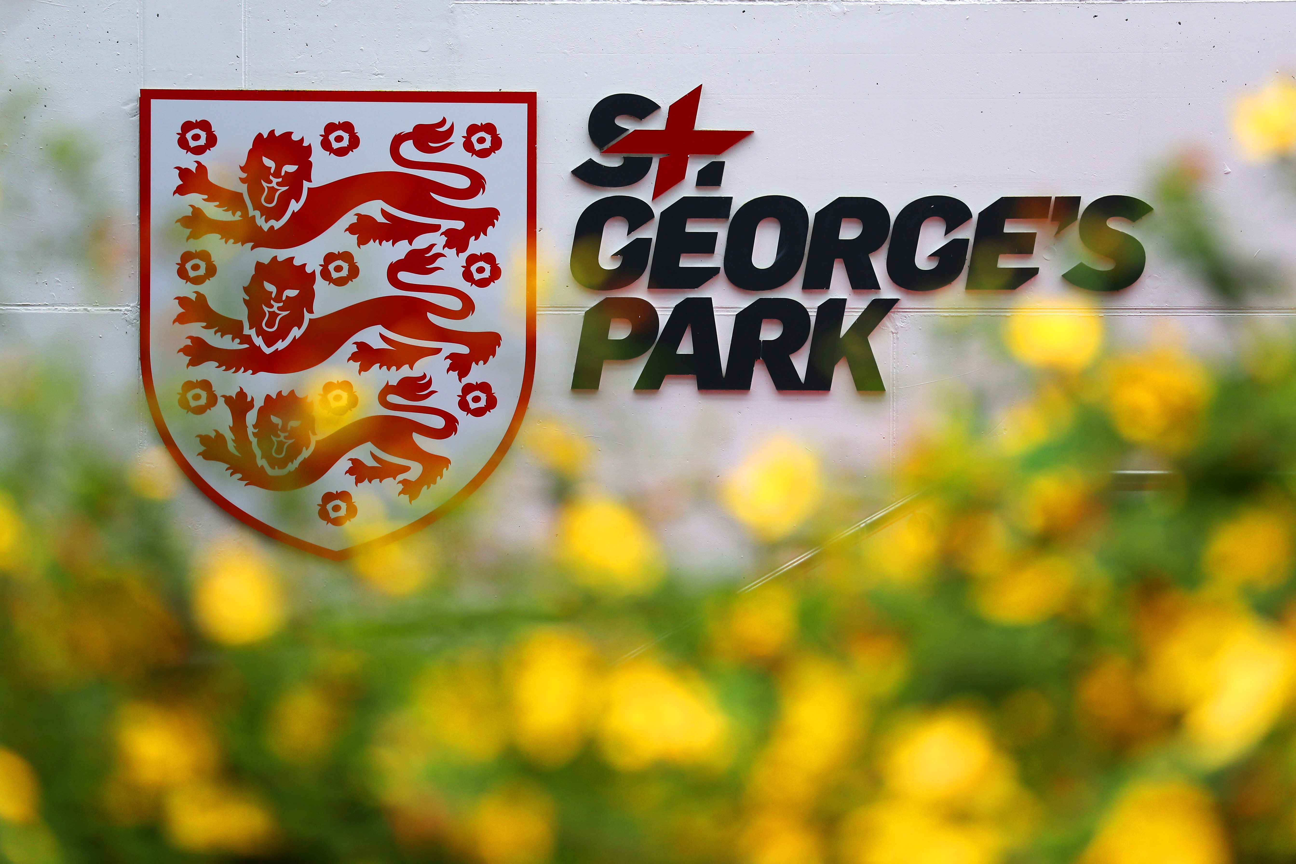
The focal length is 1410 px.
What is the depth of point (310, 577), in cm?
172.5
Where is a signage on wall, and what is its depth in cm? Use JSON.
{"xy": [436, 281], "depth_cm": 378.4}
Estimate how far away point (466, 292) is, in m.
3.801
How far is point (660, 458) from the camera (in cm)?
174.0
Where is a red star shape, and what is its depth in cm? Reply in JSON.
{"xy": [677, 143], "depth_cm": 376.4}
